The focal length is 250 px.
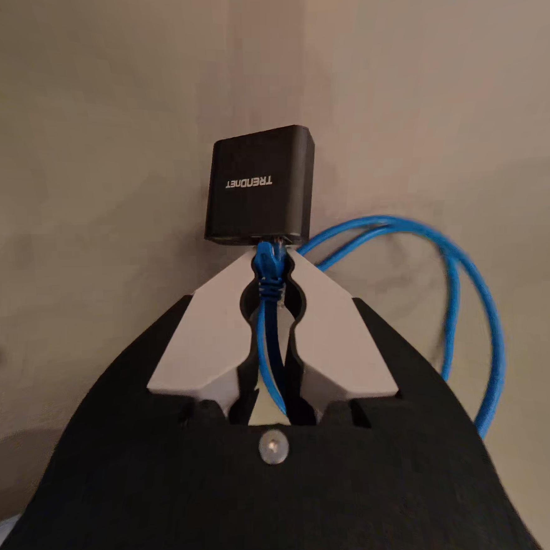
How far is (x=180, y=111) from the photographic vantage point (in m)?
0.164

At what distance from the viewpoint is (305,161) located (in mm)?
114

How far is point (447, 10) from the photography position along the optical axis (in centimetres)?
18.1

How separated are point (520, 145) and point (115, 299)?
318 millimetres

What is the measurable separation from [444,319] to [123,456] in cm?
22.0

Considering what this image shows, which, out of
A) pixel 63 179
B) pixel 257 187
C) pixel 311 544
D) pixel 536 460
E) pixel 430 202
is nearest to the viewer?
pixel 311 544

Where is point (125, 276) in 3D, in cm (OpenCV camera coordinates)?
(-10.0, 0.0, 16.8)

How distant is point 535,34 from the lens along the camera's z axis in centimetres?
19.0

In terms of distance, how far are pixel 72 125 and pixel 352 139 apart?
7.26 inches

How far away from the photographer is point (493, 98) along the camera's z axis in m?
0.190

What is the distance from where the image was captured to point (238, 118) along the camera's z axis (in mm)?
169

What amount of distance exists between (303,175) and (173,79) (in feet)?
0.410

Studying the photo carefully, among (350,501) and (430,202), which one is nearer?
(350,501)

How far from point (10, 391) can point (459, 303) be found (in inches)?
12.75

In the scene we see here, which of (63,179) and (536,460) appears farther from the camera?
(536,460)

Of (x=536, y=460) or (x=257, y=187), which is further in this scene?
(x=536, y=460)

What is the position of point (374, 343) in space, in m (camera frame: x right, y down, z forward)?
(0.030, 0.021, 0.077)

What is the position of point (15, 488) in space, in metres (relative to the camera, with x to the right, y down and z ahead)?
(-0.176, 0.144, 0.170)

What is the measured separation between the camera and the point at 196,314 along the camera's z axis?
0.086 meters

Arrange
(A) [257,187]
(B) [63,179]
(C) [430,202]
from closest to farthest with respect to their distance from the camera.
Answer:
(A) [257,187], (B) [63,179], (C) [430,202]

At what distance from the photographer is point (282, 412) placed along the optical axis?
0.183 meters

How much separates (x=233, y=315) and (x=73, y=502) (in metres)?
0.054

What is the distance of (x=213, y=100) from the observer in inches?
6.56
